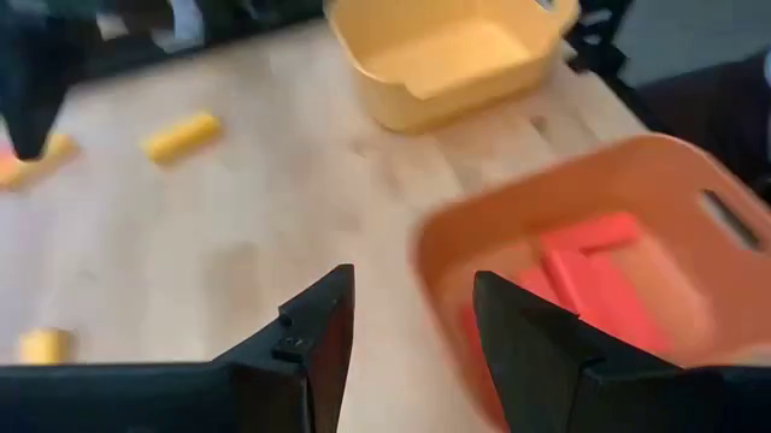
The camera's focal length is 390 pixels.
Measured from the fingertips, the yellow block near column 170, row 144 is 14 in away.
